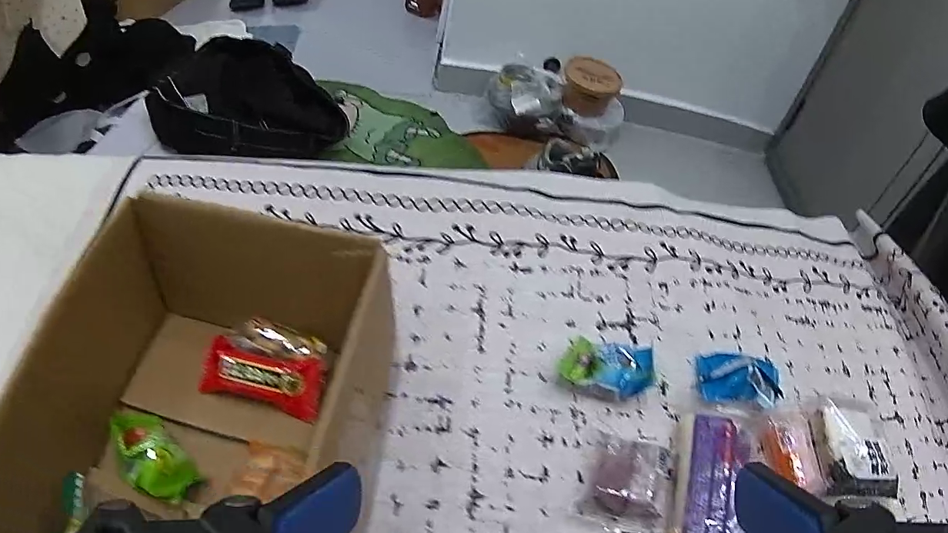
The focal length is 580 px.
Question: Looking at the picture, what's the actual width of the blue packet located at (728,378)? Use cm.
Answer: 3.1cm.

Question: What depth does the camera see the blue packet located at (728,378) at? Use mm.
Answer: 356mm.

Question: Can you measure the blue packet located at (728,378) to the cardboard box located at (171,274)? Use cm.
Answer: 34.9cm.

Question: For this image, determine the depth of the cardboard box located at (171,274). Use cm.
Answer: 28.1cm.

